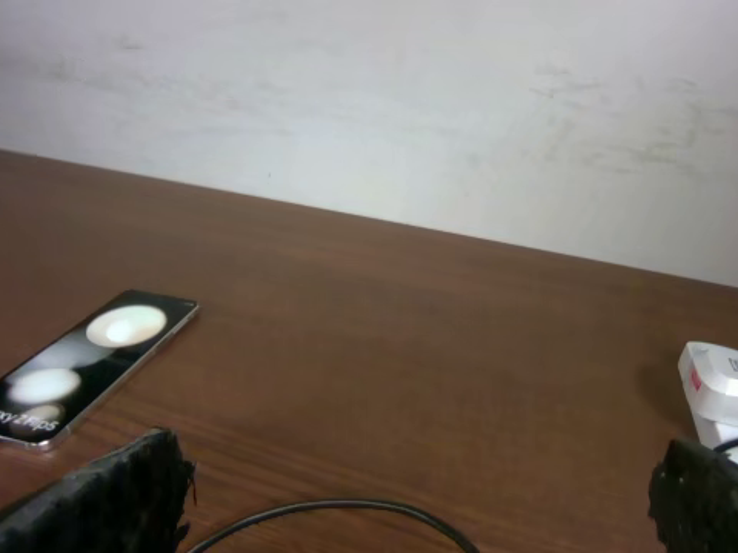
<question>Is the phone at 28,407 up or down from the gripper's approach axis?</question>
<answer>Down.</answer>
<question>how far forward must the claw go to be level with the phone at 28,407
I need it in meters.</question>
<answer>0.174 meters.</answer>
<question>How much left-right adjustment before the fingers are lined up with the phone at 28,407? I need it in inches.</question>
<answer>Left by 9.9 inches.</answer>
